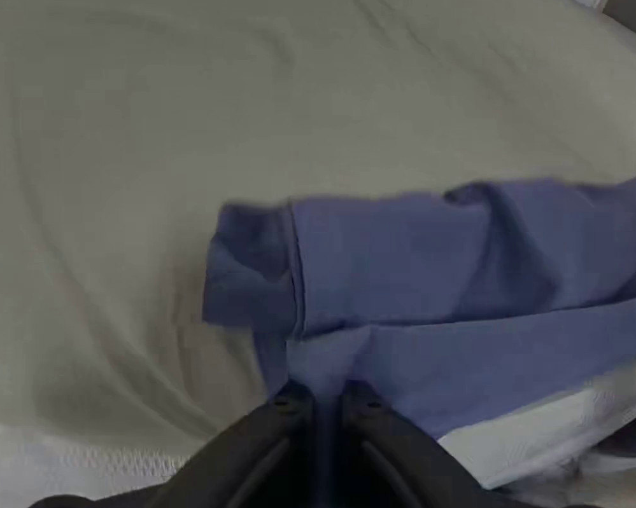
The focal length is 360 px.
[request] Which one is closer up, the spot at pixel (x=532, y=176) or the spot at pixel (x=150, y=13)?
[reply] Comparing the spot at pixel (x=532, y=176) and the spot at pixel (x=150, y=13), the smaller distance from the camera belongs to the spot at pixel (x=532, y=176).
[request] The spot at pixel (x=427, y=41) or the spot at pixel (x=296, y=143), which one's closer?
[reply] Of the spot at pixel (x=427, y=41) and the spot at pixel (x=296, y=143), the one nearer the lens is the spot at pixel (x=296, y=143).
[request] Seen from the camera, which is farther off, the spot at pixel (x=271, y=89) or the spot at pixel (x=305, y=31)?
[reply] Measured from the camera, the farther of the spot at pixel (x=271, y=89) and the spot at pixel (x=305, y=31) is the spot at pixel (x=305, y=31).
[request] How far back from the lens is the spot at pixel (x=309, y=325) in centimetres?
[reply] The image puts the spot at pixel (x=309, y=325) at a depth of 12.3 centimetres.
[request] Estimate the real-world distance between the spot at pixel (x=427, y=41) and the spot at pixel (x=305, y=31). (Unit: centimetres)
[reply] In the real scene, the spot at pixel (x=427, y=41) and the spot at pixel (x=305, y=31) are separated by 11.9 centimetres, point to point.
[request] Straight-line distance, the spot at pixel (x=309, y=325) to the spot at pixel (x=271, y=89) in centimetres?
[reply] The 3D distance between the spot at pixel (x=309, y=325) and the spot at pixel (x=271, y=89) comes to 16.6 centimetres.
